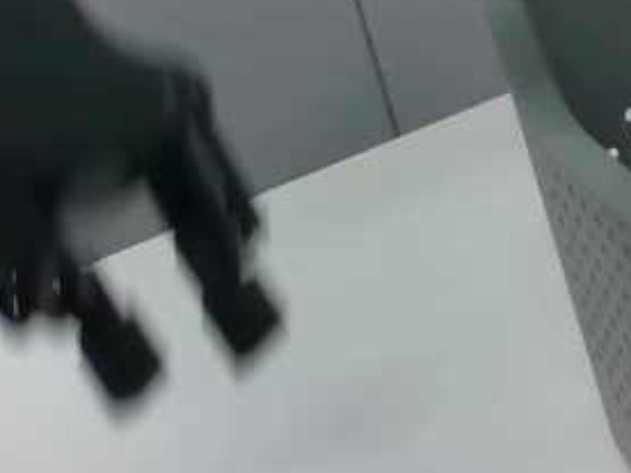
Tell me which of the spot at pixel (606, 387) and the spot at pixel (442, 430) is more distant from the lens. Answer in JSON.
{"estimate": "spot at pixel (442, 430)"}
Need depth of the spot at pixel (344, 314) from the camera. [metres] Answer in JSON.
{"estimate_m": 0.607}
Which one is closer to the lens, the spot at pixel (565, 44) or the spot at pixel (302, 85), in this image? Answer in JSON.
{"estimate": "spot at pixel (565, 44)"}
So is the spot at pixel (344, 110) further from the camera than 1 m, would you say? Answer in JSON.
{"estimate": false}
